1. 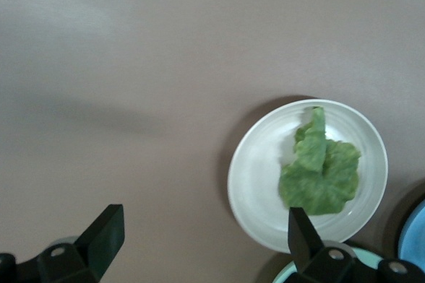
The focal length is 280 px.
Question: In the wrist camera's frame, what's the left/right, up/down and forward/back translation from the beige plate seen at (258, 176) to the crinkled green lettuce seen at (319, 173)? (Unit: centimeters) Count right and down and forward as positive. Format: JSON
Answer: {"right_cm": 7.4, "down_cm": -0.5, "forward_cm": -0.6}

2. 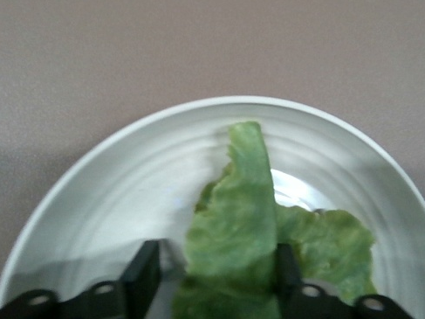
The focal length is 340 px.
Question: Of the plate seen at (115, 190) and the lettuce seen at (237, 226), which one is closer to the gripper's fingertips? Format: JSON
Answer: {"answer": "lettuce"}

